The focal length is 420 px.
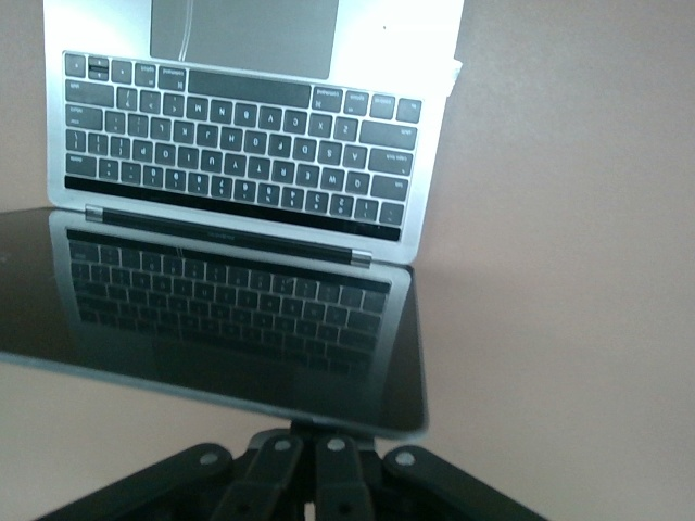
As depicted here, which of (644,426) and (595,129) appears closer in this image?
(595,129)

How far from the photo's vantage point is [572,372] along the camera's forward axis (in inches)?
12.88

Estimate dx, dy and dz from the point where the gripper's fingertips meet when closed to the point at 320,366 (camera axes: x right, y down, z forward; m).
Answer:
(-0.001, -0.019, 0.000)

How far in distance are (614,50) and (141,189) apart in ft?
1.169

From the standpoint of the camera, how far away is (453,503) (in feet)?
0.305

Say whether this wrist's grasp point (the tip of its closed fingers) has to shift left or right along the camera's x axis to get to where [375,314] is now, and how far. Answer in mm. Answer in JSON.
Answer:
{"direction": "right", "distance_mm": 24}

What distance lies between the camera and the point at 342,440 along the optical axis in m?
0.120

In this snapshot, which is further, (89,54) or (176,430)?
(176,430)

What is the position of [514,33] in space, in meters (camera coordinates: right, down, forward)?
(0.112, -0.157, 0.284)

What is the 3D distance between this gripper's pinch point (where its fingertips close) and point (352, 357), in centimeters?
2.5

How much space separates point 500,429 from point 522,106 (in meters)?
0.251

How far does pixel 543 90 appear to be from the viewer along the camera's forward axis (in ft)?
0.949

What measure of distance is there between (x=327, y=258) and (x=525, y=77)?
188 mm

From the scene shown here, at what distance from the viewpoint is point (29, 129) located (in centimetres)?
33.5

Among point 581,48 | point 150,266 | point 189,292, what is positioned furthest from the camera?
point 581,48

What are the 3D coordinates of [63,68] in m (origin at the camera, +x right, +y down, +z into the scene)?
(-0.219, -0.148, 0.318)

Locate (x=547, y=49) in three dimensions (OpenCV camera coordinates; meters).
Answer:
(0.135, -0.145, 0.284)

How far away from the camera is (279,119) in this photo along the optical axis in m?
0.307

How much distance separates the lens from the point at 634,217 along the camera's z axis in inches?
11.79

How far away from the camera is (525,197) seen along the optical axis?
11.99 inches

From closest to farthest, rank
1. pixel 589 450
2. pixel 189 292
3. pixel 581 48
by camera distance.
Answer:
pixel 189 292
pixel 581 48
pixel 589 450

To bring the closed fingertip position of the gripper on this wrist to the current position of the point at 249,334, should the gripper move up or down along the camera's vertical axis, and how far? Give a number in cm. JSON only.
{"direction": "up", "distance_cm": 2.8}

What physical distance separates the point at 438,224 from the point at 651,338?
18.3 cm

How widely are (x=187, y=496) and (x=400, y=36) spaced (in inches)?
11.45

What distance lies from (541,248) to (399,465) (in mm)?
249

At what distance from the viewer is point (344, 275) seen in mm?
280

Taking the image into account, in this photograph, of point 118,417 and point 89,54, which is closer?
point 89,54
